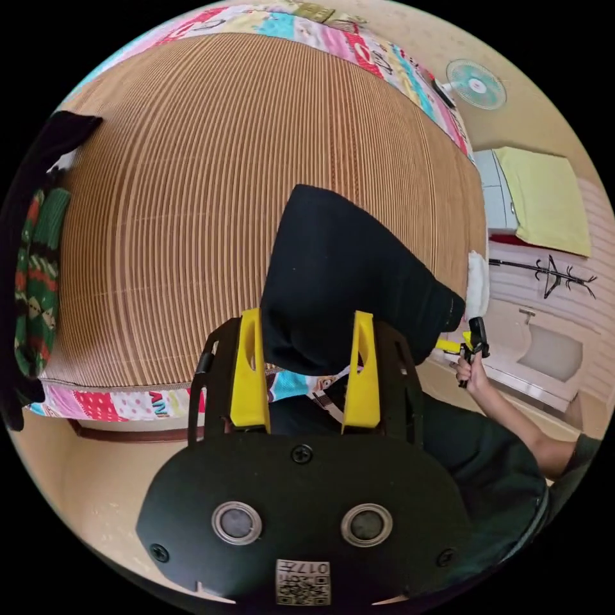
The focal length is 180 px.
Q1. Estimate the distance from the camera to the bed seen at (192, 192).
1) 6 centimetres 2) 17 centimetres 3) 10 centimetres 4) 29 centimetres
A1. 2

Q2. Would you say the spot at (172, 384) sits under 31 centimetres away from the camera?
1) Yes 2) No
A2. 1

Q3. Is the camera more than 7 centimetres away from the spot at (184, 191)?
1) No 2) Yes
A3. 2

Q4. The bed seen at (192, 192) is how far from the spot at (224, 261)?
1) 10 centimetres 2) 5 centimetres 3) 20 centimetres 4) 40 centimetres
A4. 1

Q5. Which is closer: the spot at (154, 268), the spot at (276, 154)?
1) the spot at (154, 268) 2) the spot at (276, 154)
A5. 1

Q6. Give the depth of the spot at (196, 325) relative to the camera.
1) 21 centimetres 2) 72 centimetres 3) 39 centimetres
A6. 1

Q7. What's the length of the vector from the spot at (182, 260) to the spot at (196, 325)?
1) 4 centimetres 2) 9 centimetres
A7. 2

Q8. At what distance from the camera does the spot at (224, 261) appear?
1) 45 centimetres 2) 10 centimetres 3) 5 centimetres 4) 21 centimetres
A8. 4

